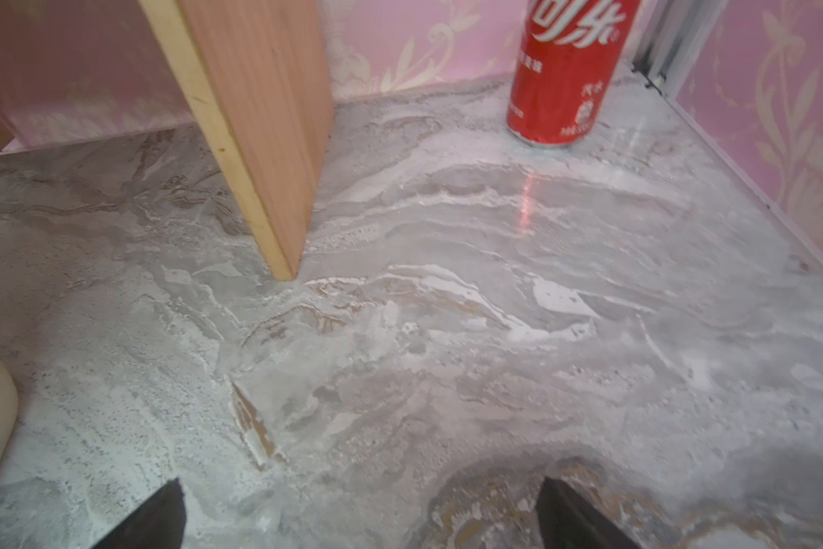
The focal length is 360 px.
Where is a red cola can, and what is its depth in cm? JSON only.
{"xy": [569, 63], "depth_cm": 23.9}
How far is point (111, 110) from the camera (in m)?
0.398
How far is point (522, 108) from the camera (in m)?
0.277
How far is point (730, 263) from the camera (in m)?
0.213
